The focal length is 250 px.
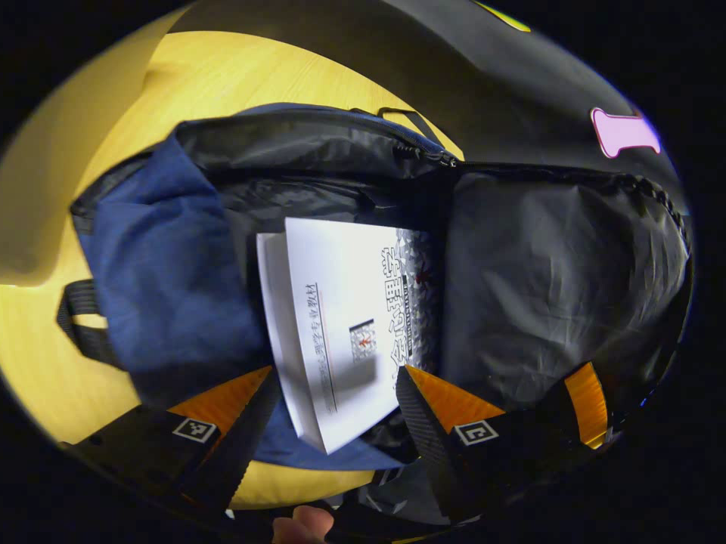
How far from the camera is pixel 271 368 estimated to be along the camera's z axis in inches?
5.01

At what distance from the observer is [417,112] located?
0.34 metres

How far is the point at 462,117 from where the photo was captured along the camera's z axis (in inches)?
12.45

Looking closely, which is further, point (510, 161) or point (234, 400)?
point (510, 161)

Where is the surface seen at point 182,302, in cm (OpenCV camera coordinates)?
(-10.6, 2.1, 11.3)

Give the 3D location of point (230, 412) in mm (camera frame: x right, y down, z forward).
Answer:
(-54, 68, 74)

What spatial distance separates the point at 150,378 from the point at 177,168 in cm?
14.7

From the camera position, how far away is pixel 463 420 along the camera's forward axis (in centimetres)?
7.7

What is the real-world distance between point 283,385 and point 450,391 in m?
0.10

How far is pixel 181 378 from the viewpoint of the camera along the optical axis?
0.351 feet

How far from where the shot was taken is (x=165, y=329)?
10.4 cm

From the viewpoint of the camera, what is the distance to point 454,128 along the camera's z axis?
0.34 m

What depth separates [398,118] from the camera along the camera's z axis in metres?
0.31

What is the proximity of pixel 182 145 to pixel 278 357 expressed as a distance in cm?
15.6

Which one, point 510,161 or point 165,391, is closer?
point 165,391

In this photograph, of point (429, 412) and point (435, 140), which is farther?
point (435, 140)

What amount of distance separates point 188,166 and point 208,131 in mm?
28
